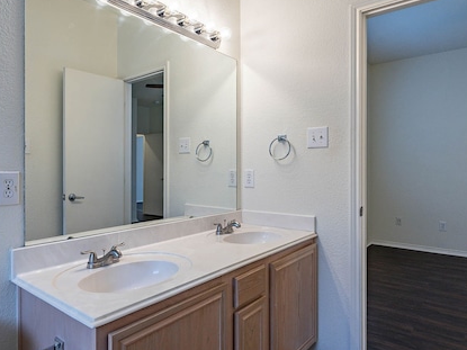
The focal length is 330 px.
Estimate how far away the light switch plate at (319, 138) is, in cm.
192.8
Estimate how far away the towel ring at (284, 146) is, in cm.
207.0
